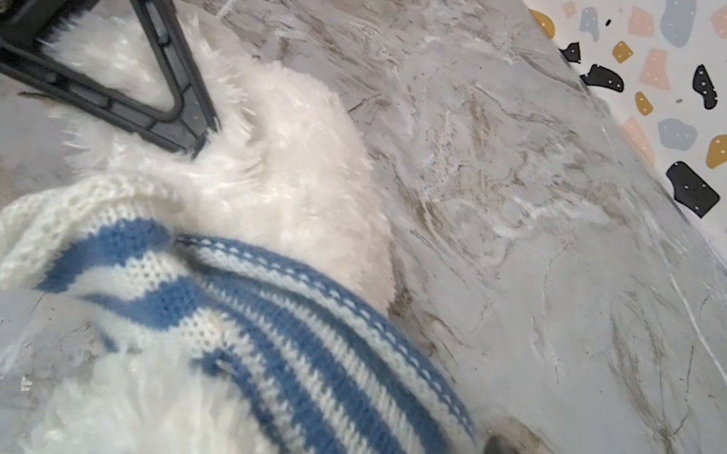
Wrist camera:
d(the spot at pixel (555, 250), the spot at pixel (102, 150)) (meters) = 0.391
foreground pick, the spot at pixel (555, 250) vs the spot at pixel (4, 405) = spot at pixel (4, 405)
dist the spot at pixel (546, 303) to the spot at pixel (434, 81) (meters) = 0.217
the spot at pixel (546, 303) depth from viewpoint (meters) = 0.427
